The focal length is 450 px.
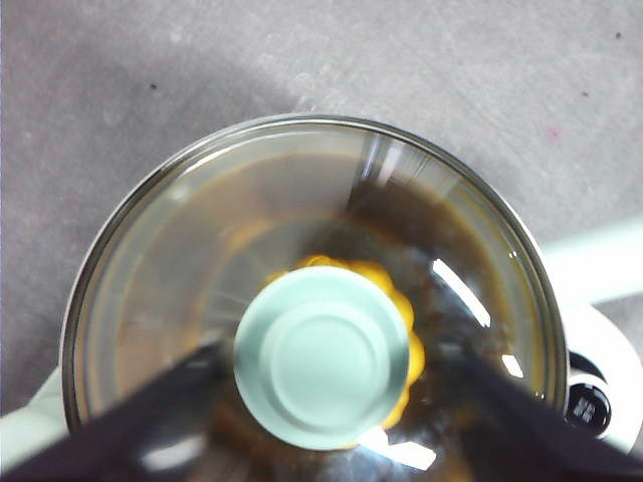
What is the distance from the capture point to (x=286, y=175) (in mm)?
155

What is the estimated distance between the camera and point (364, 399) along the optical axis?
10.3 cm

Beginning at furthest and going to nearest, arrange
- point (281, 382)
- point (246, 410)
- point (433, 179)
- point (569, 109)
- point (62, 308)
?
point (569, 109), point (62, 308), point (433, 179), point (246, 410), point (281, 382)

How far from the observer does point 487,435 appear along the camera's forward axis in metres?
0.087

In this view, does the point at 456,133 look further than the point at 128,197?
Yes

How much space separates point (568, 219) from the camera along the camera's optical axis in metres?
0.307

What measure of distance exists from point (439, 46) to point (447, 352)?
0.893 ft

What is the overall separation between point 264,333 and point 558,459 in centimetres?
6.3

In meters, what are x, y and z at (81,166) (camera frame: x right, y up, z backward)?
(-0.161, 0.049, -0.298)

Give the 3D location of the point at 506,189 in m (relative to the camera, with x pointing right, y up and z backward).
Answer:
(0.120, 0.035, -0.308)

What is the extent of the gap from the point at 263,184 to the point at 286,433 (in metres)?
0.081

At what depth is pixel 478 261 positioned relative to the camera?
0.512 feet

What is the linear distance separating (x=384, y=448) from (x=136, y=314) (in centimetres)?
9.0

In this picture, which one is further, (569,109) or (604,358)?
(569,109)

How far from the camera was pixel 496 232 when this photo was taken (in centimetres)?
15.4

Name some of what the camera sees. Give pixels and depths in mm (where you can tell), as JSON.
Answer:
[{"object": "pumpkin", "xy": [416, 356]}, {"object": "knob", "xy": [322, 355], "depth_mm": 102}, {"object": "glass lid", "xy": [202, 261]}]

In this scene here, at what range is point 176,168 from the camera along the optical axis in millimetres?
150

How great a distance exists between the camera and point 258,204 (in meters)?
0.154
